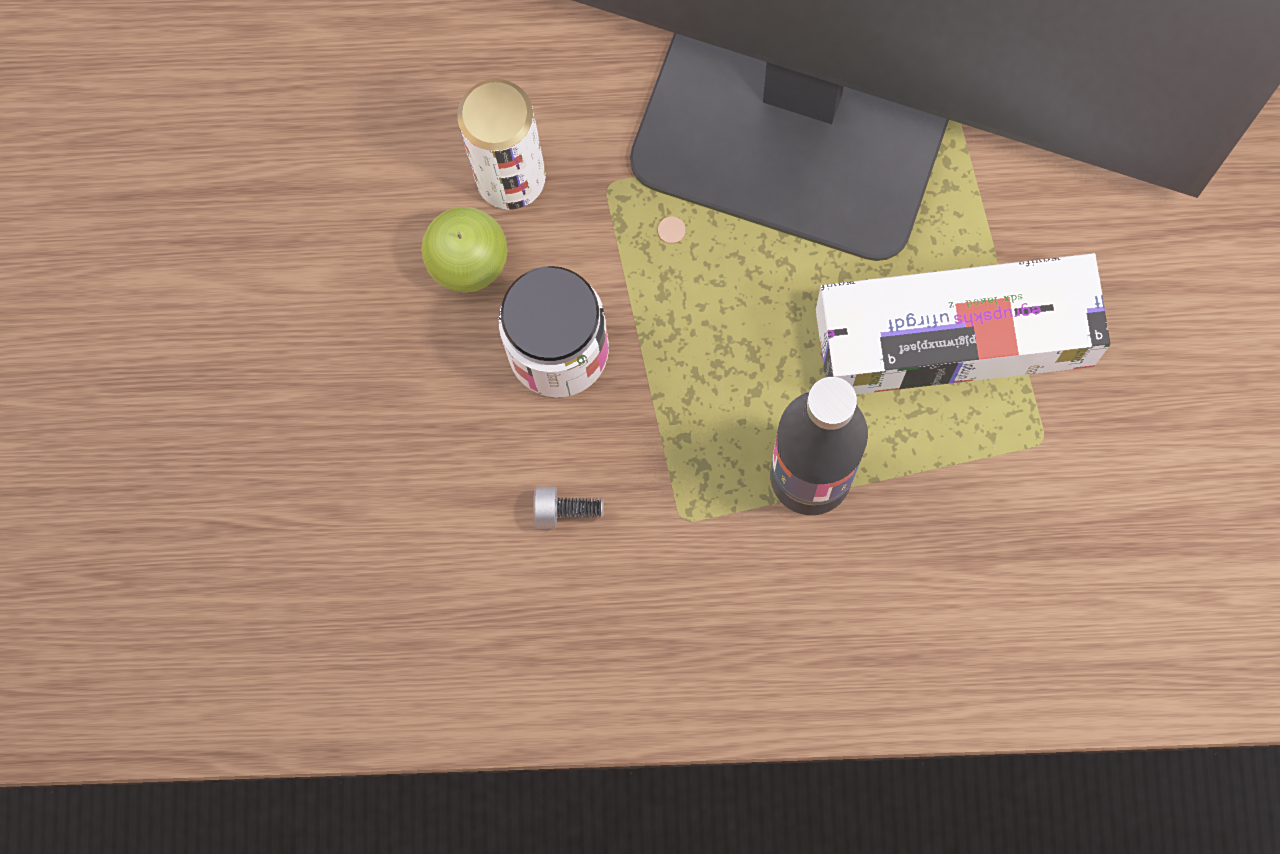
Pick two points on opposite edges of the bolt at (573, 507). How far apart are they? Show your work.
Physical size ~ 5.0 cm
Endpoints: (533, 507), (602, 507)
Size in the image = 602 - 533 = 69 px
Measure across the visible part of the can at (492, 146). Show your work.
Physical size ~ 5.1 cm
Endpoints: (467, 153), (537, 135)
Size in the image = sqrt((537 - 467)**2 + (153 - 135)**2) = 72 px
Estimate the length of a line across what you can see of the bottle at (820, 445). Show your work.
Physical size ~ 5.8 cm
Endpoints: (777, 430), (860, 460)
Size in the image = sqrt((860 - 777)**2 + (460 - 430)**2) = 88 px
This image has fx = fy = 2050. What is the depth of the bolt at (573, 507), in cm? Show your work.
Distance = focal length * physical size / size in the image = 2050 * 5.0 / 69 = 148.6 cm
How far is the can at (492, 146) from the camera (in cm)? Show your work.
Distance = focal length * physical size / size in the image = 2050 * 5.1 / 72 = 145.2 cm
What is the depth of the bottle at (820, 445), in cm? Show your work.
Distance = focal length * physical size / size in the image = 2050 * 5.8 / 88 = 135.1 cm
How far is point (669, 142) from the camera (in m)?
1.550
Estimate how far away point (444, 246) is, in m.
1.488
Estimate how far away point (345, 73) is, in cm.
158.0
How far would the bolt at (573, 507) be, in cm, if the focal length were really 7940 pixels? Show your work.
Distance = focal length * physical size / size in the image = 7940 * 5.0 / 69 = 575.4 cm
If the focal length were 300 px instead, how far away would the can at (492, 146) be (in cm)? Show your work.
Distance = focal length * physical size / size in the image = 300 * 5.1 / 72 = 21.2 cm
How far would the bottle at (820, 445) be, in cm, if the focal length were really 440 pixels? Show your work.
Distance = focal length * physical size / size in the image = 440 * 5.8 / 88 = 29.0 cm
